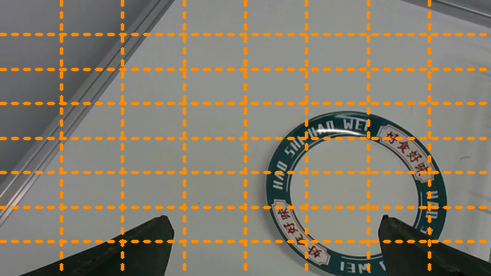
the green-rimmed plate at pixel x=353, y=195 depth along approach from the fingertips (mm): 141
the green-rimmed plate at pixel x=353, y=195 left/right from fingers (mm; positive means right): 74
